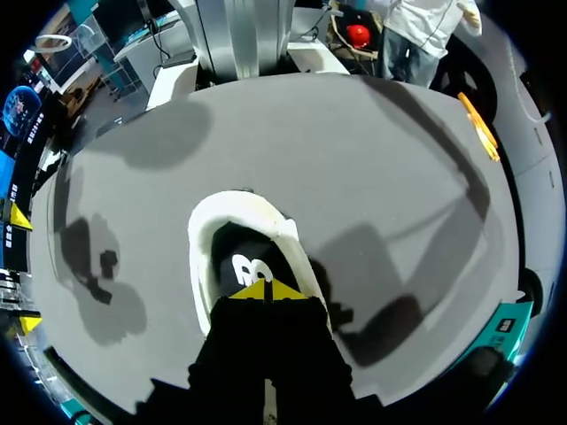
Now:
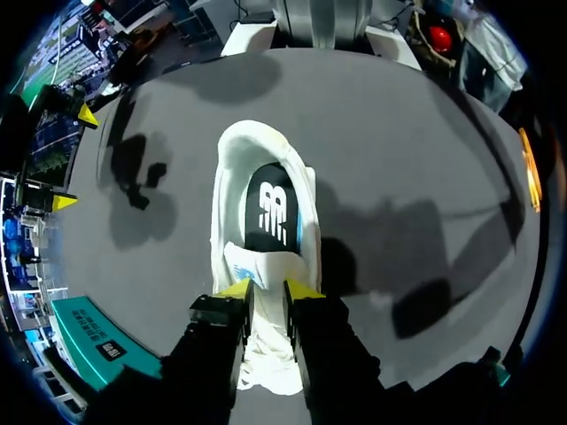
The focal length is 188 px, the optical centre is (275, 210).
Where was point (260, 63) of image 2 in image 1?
[188, 110]
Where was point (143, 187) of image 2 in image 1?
[100, 279]
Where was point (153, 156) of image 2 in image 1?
[100, 243]
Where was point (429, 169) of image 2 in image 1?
[389, 178]
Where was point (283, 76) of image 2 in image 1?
[213, 121]
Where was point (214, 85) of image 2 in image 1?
[143, 147]
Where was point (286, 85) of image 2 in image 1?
[218, 131]
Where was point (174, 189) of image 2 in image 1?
[131, 277]
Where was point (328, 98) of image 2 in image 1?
[266, 135]
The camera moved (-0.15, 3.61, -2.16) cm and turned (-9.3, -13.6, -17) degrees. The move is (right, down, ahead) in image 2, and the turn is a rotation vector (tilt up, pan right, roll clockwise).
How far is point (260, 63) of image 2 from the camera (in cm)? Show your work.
In image 1: (188, 110)
Lens distortion: too large to triangulate
Estimated depth ~ 25.7 cm
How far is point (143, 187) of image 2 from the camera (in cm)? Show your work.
In image 1: (100, 279)
Lens distortion: too large to triangulate
Estimated depth ~ 26.9 cm
